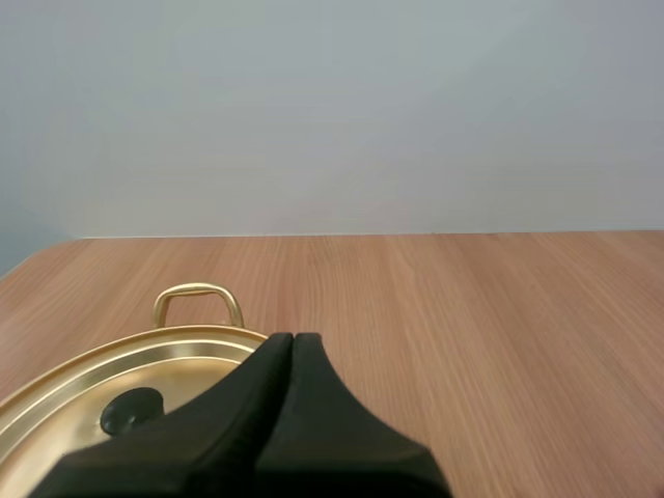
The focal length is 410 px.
What's the camera depth reading for the point at [134, 48]? Give it in inches.
about 15.6 inches
Which is further into the scene, the point at [267, 330] or the point at [68, 118]?
the point at [68, 118]
whats closer to the camera the point at [104, 19] or the point at [353, 409]
the point at [353, 409]
How far is the point at [68, 118] from the point at [264, 51]? Give it in inches.
about 8.8 inches
What's the z-distance of the point at [146, 135] from the camera? Give it in inches.
about 17.3 inches
The point at [264, 51] is how far from the camera? Give it in inches.
about 15.7 inches
How far apart are the point at [353, 409] and the point at [104, 19] in real space, point to point? Give it in inches.
about 18.0 inches
